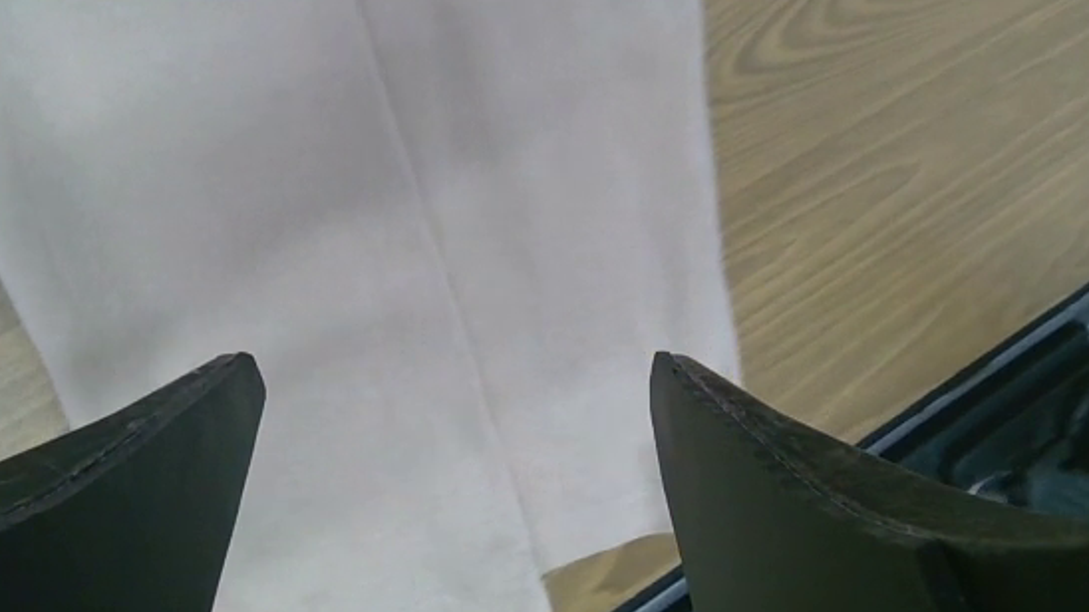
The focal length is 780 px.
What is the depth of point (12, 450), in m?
0.21
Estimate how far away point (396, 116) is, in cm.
22.5
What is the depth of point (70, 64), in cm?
19.1
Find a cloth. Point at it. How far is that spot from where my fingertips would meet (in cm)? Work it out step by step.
Where the fingertips would meet: at (453, 368), depth ≈ 14.9 cm
Cloth: at (316, 84), depth ≈ 21.4 cm
Ahead = object depth - fingertip depth = 21.4 - 14.9 = 6.5 cm
Right of the fingertips ≈ -4.0 cm
Down from the fingertips ≈ -7.1 cm
Distance = √(ahead² + right² + down²) = √(6.5² + (-4.0)² + (-7.1)²) = 10.4 cm
